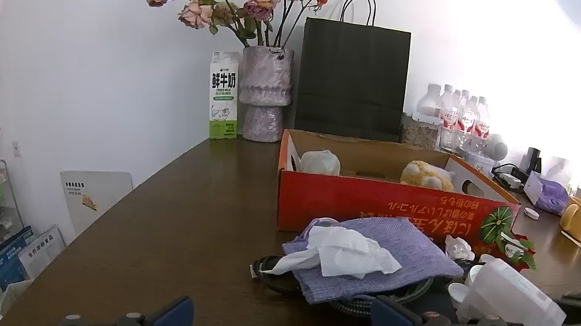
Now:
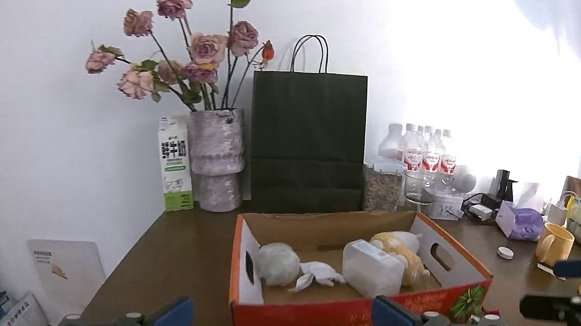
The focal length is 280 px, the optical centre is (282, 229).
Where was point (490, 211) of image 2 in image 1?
[519, 181]
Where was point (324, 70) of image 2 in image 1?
[372, 24]
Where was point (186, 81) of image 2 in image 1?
[242, 20]
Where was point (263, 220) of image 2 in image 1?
[308, 137]
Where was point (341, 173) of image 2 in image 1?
[381, 117]
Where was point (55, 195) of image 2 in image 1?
[96, 126]
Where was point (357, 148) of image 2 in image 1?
[397, 96]
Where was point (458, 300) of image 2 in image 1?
[488, 217]
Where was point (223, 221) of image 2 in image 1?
[264, 151]
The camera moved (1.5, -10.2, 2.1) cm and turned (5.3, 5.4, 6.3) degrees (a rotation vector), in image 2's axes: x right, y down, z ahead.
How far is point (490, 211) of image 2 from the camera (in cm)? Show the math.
Same point in image 1: (519, 181)
Lens distortion: too large to triangulate
Depth ≈ 63.7 cm
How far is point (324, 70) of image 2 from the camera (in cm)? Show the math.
Same point in image 1: (372, 24)
Lens distortion: too large to triangulate
Depth ≈ 60.9 cm
